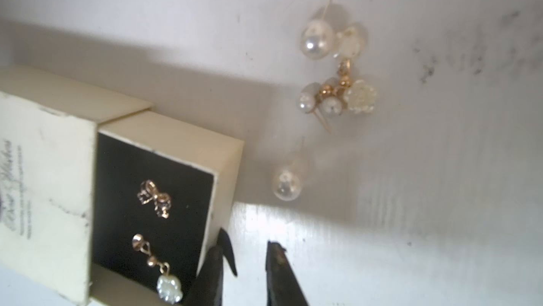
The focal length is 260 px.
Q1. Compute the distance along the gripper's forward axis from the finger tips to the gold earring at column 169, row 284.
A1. 0.8 cm

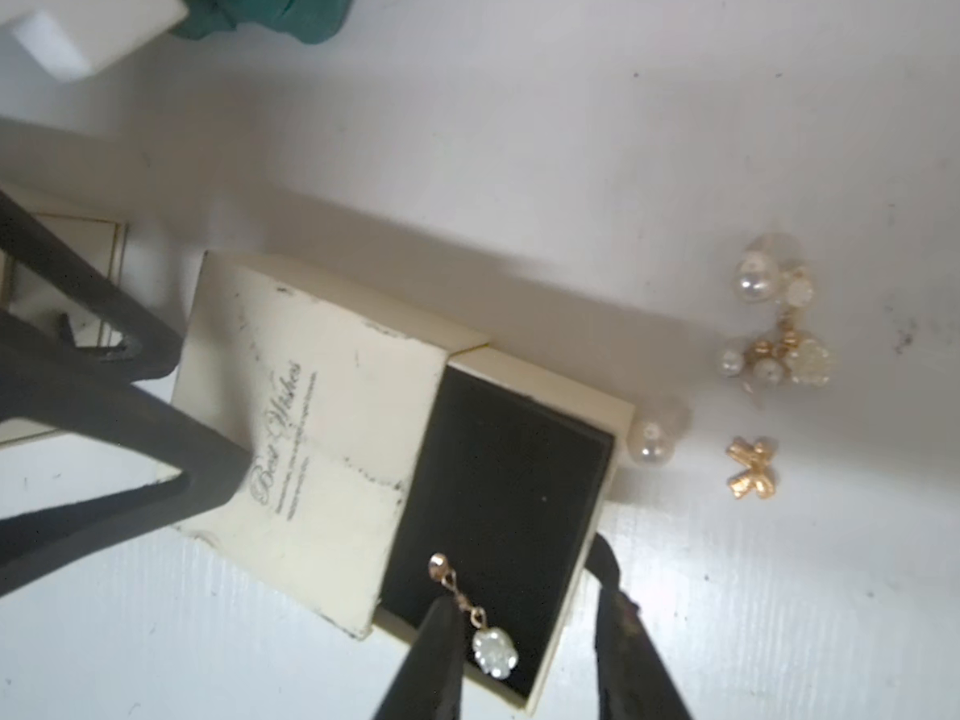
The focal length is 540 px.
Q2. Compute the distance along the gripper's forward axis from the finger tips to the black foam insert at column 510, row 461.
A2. 4.2 cm

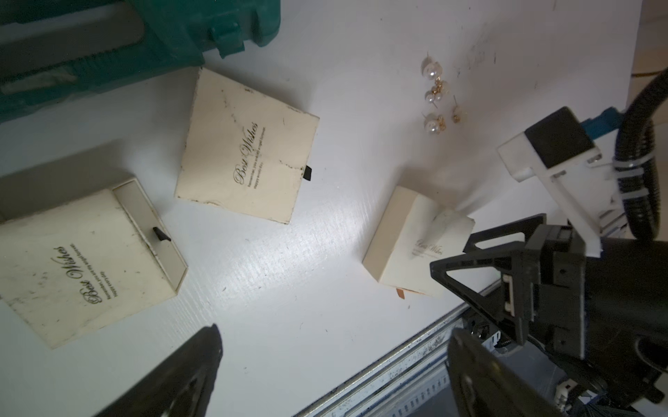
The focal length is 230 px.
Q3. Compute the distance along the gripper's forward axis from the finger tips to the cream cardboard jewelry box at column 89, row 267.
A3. 4.8 cm

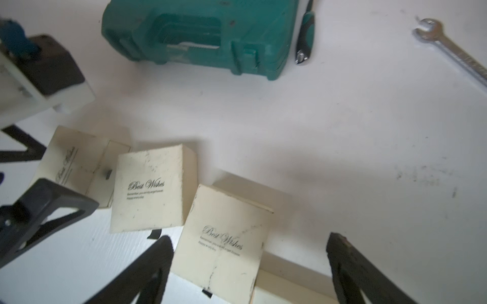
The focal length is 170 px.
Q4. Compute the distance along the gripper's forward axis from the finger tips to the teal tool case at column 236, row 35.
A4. 15.4 cm

